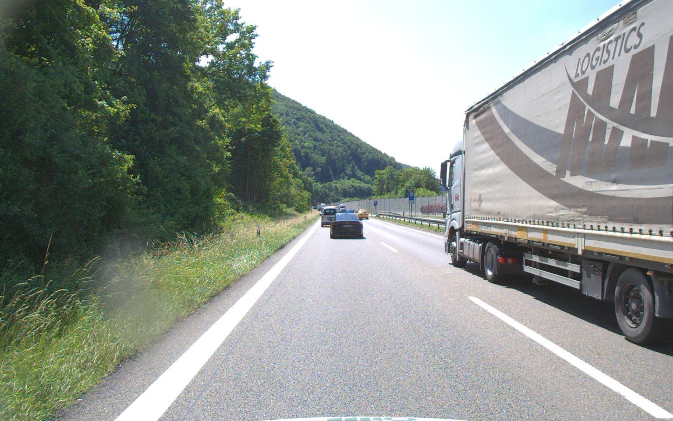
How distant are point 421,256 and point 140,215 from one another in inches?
375

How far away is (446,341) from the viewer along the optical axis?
6691 millimetres

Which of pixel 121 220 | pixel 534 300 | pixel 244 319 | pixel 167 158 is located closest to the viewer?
pixel 244 319

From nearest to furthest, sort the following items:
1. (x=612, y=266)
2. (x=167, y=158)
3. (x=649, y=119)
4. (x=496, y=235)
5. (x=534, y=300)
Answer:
(x=649, y=119) < (x=612, y=266) < (x=534, y=300) < (x=496, y=235) < (x=167, y=158)

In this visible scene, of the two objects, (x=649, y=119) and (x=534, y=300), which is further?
(x=534, y=300)

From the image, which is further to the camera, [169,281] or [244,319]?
[169,281]

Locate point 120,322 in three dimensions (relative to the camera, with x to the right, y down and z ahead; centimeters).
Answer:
(-245, 122, 628)

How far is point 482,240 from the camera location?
44.9 ft

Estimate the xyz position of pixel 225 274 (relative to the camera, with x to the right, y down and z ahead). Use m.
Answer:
(-2.37, 1.30, 11.53)

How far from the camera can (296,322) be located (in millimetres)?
7888

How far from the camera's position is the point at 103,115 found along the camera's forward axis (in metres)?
12.9

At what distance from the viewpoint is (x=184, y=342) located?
6.60 metres

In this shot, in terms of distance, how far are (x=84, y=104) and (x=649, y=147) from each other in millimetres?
11146

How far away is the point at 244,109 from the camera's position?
228ft

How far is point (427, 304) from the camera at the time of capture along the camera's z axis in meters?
9.50

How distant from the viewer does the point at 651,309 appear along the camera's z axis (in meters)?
6.61

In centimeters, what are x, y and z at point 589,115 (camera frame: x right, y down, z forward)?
(347, -123, 793)

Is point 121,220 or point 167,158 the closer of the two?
point 121,220

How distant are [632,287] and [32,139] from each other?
886 cm

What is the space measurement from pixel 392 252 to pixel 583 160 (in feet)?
44.8

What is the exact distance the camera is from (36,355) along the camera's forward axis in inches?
191

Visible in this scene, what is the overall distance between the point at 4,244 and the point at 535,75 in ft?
32.9

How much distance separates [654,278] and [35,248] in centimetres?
1273
